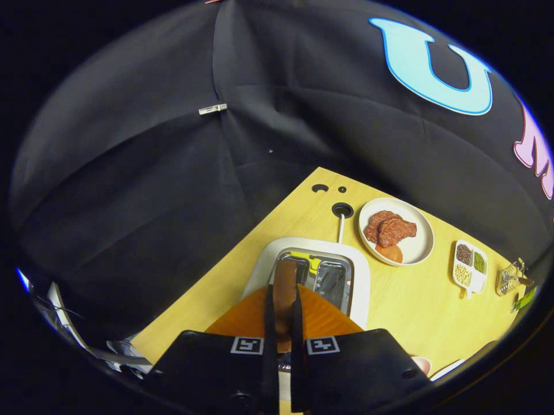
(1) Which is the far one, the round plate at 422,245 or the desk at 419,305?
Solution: The round plate
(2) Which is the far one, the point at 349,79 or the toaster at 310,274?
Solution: The point at 349,79
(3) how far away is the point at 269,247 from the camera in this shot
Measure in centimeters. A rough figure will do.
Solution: Around 20 cm
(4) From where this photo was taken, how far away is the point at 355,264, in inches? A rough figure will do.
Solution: Around 7 in
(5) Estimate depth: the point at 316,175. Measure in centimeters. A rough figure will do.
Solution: Around 57 cm
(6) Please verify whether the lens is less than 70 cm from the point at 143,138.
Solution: Yep
